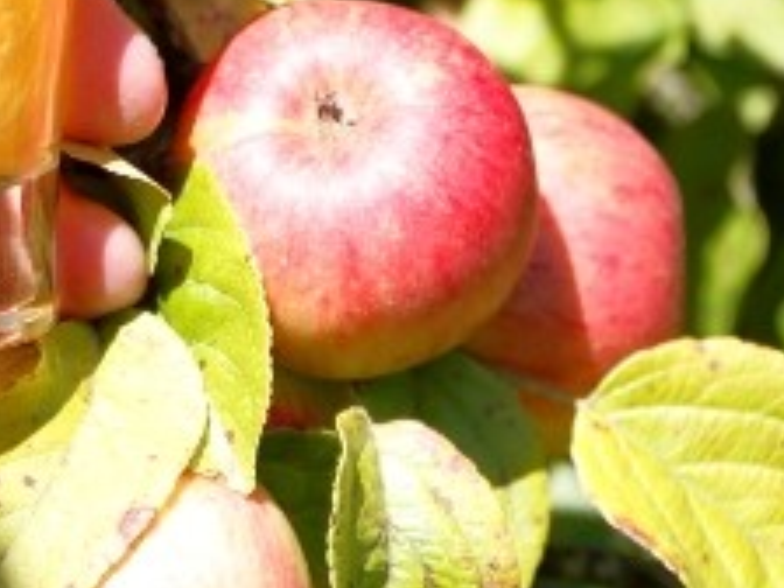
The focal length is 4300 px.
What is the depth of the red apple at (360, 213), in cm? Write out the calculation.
Edge pixels: (357, 0), (357, 382)
Physical size ≈ 4.9 cm
Size in pixels = 382 - 0 = 382 px
Distance from the camera = focal length × physical size / size in pixels = 4300 × 4.9 / 382 = 55.2 cm
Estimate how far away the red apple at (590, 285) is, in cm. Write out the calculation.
Edge pixels: (608, 109), (548, 438)
Physical size ≈ 4.5 cm
Size in pixels = √((608 - 548)² + (438 - 109)²) = 334 px
Distance from the camera = focal length × physical size / size in pixels = 4300 × 4.5 / 334 = 57.9 cm
